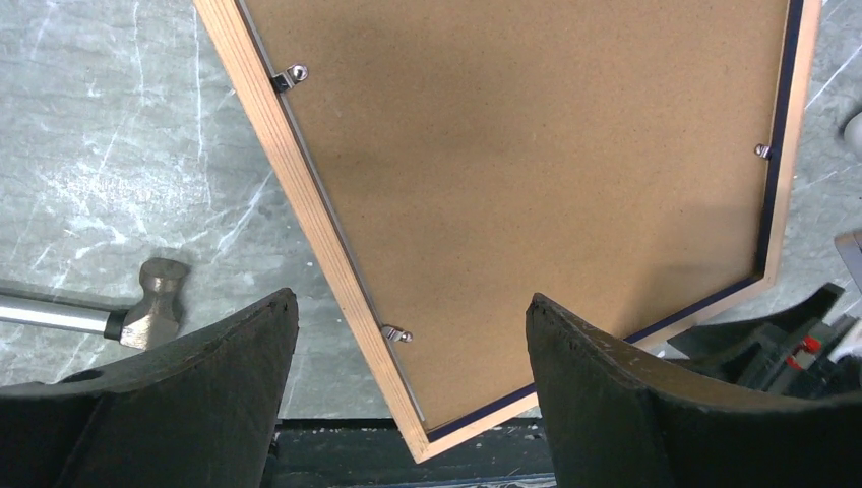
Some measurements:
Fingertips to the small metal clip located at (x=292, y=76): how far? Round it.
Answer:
about 12 centimeters
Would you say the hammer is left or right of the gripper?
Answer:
left
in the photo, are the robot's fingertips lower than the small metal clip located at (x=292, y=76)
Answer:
yes
